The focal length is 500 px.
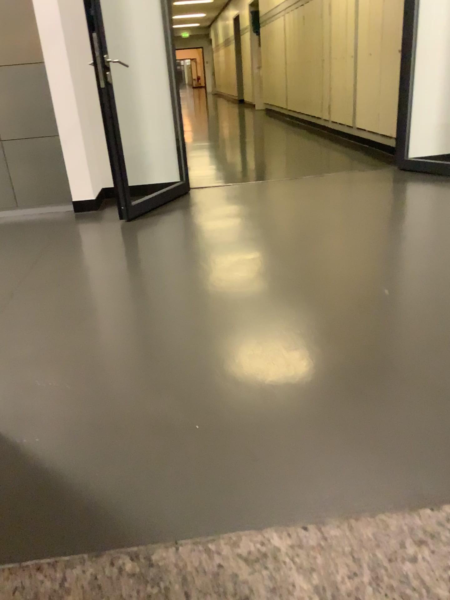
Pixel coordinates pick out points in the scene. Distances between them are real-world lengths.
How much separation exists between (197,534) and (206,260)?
1.78 metres

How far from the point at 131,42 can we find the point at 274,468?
3643mm

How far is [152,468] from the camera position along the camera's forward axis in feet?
4.24

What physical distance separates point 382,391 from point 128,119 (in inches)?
132

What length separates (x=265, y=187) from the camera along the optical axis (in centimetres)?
424

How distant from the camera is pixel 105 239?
127 inches

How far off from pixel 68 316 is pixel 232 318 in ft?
2.41

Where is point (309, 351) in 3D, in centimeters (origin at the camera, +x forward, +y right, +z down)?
(178, 31, 21)

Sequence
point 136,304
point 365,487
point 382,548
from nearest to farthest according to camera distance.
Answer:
point 382,548 < point 365,487 < point 136,304

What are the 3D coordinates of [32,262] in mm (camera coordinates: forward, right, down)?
(2914, -1124, -182)

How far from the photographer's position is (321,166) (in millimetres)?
4852

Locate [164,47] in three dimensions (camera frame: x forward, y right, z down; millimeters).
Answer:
(3902, -472, -1942)

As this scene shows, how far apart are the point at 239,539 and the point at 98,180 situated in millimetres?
3428

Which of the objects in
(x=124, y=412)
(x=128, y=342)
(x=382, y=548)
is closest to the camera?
(x=382, y=548)

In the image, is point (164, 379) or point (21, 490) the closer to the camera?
point (21, 490)

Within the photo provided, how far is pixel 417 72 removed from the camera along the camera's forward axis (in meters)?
4.20

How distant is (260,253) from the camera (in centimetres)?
278

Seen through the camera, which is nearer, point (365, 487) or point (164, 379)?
point (365, 487)

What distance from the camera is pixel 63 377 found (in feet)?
5.68

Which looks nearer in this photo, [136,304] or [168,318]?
[168,318]

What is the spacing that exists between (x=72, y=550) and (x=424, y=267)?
197 cm

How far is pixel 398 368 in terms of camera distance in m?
1.64

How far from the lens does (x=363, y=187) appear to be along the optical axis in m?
4.02
